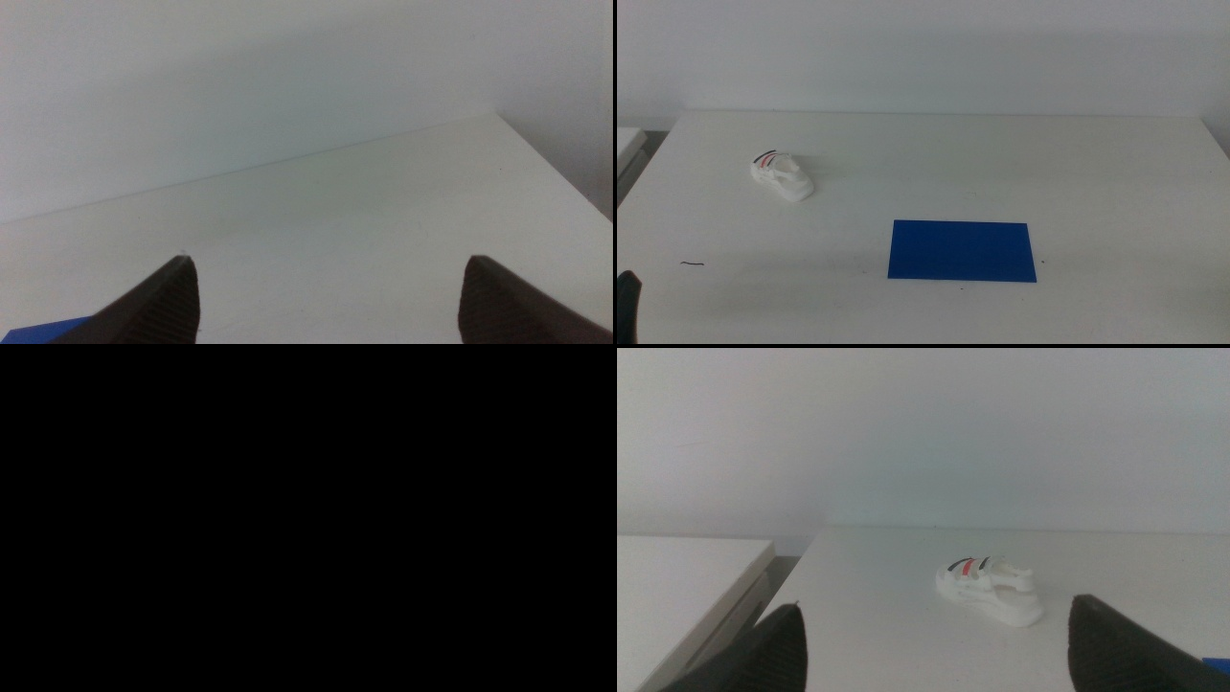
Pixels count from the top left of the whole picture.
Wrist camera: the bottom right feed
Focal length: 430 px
Is the shoe located at [990, 591] on the left or right of the gripper as seen in the photo? I'm going with right.
Approach-axis distance from fingertips to the shoe located at [990, 591], please. Measure in centimetres. 31.4 cm along the approach axis.
